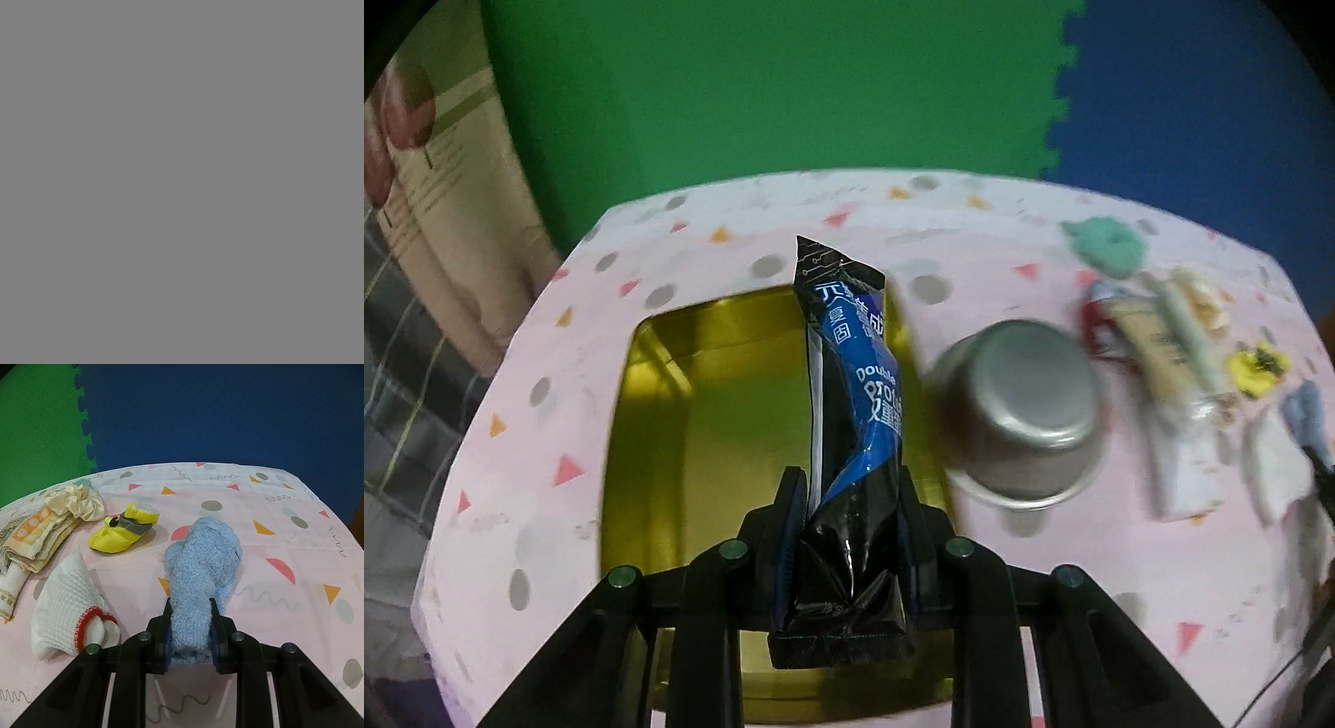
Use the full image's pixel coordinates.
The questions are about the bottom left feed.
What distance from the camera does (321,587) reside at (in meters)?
0.135

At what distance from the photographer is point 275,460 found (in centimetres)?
37.9

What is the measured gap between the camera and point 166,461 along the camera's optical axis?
0.398 metres

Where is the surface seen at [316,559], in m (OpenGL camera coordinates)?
(0.166, -0.013, -0.164)

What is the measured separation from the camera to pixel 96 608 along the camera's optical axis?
0.333ft

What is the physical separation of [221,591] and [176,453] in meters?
0.375

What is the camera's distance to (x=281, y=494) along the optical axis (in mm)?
286

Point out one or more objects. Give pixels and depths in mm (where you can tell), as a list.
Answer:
- cream scrunchie (77, 500): 195 mm
- folded orange towel (38, 535)
- white wrapped towel pack (3, 593)
- light blue fluffy cloth (203, 560): 114 mm
- yellow bootie (122, 532): 166 mm

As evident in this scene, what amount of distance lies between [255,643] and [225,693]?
54 millimetres

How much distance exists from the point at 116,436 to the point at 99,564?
1.166 feet

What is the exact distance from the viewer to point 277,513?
23.6cm

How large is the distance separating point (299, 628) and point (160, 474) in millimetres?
352

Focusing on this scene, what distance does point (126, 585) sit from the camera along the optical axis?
0.149m

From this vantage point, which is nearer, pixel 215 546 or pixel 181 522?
pixel 215 546

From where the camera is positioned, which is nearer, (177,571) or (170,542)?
(177,571)

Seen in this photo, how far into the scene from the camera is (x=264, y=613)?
123 millimetres

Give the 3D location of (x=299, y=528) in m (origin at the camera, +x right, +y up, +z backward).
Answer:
(0.171, 0.029, -0.209)

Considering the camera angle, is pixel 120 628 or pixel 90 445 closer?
pixel 120 628
